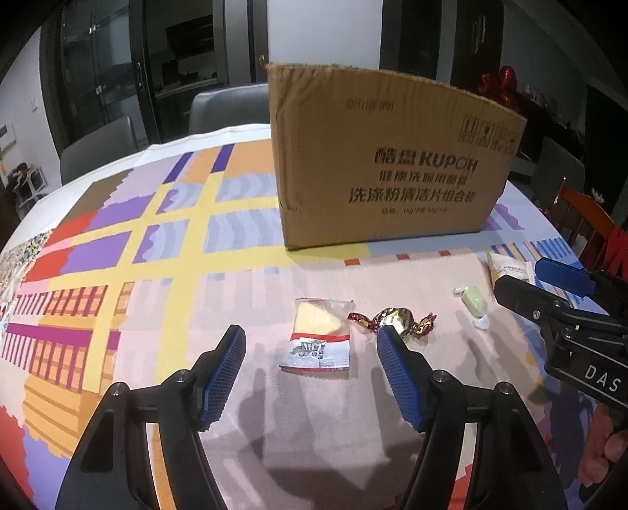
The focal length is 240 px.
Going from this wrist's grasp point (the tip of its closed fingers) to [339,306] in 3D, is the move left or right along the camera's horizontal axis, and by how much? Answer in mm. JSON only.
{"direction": "right", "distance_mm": 20}

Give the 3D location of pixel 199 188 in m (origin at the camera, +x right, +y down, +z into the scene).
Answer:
(-0.156, -0.110, 0.301)

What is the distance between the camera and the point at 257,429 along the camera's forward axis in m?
0.119

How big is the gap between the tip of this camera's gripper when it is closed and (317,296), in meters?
0.055

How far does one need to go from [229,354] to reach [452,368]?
0.148 meters

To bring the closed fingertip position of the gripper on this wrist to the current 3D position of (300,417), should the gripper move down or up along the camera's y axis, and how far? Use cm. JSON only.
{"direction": "down", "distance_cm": 5.6}

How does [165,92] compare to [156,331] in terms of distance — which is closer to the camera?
[156,331]

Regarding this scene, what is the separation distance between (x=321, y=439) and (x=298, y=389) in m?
0.035

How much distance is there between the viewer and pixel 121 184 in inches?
13.64

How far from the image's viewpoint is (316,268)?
0.666ft

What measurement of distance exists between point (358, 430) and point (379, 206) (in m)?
0.166

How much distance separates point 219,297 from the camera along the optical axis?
18.2 cm

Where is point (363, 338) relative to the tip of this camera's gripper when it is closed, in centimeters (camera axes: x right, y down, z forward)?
(3.7, 1.5, 3.0)

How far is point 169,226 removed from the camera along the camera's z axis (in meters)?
0.245

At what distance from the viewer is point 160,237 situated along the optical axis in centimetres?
23.2

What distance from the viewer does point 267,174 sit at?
12.49 inches

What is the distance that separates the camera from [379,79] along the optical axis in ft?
0.361

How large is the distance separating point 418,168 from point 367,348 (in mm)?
140

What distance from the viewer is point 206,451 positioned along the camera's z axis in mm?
105

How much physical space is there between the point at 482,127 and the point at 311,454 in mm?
262

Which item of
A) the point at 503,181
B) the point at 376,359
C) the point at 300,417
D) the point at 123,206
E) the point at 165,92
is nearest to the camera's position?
the point at 300,417

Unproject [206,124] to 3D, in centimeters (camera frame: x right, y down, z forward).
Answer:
(-27.1, -36.7, 50.5)

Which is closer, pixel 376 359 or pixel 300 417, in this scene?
pixel 300 417

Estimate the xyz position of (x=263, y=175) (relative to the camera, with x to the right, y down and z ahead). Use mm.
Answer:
(-66, -126, 315)

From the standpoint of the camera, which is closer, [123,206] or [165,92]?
[123,206]

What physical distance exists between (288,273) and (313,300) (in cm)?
3.8

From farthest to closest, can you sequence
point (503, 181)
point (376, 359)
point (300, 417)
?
point (503, 181) → point (376, 359) → point (300, 417)
